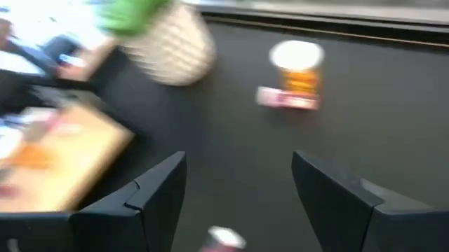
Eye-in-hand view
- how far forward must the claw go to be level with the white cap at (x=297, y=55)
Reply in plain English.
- The gripper's remaining advance to be level with the white cap at (x=297, y=55) is 20.6 centimeters.
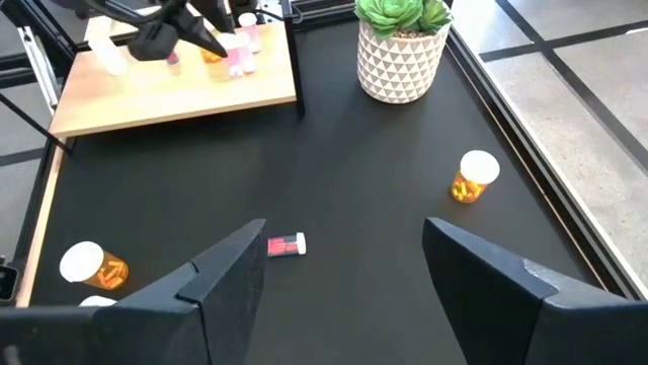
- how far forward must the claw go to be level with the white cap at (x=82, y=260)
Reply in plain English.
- The gripper's remaining advance to be level with the white cap at (x=82, y=260) is 22.2 centimeters.
